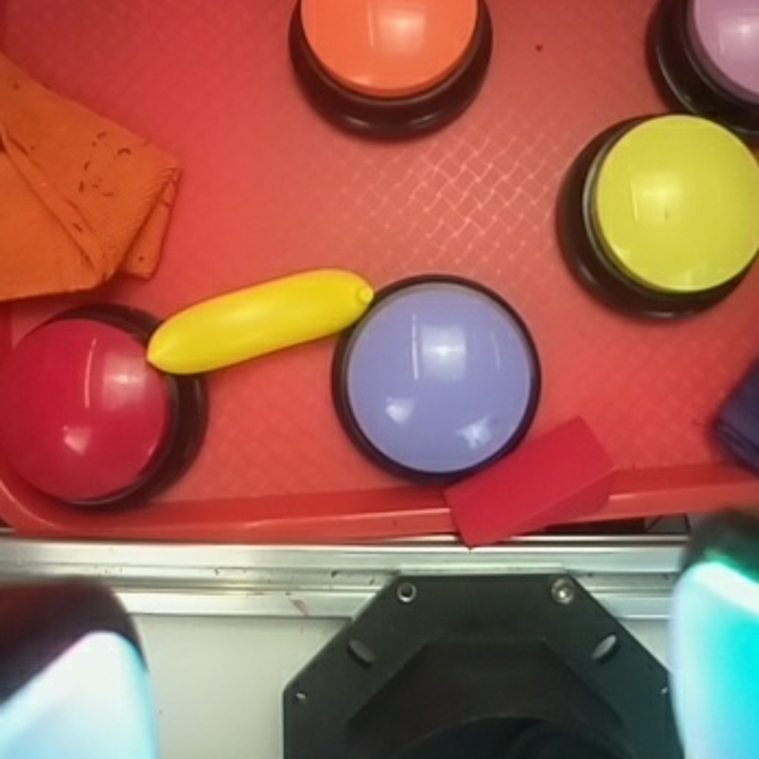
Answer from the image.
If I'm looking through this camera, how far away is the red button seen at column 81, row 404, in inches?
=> Approximately 10.8 inches.
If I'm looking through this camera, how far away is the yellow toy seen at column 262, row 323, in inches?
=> Approximately 11.2 inches.
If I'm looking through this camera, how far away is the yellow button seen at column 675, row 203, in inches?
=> Approximately 11.1 inches.
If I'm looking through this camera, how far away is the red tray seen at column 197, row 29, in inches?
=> Approximately 12.5 inches.
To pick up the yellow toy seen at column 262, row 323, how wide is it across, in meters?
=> Around 0.029 meters, I'd say.
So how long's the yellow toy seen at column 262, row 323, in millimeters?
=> close to 90 millimeters
